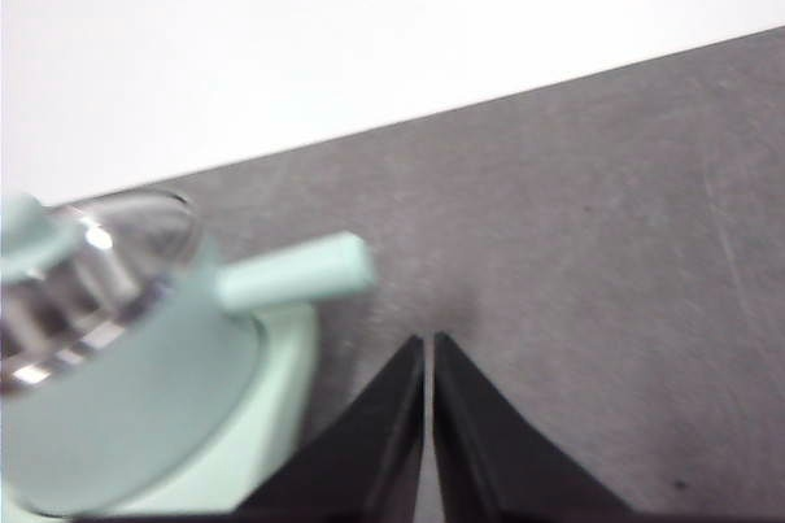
In this image, the lid sits on the gripper's left.
The axial distance from the jaws to the lid is 6.9 inches.
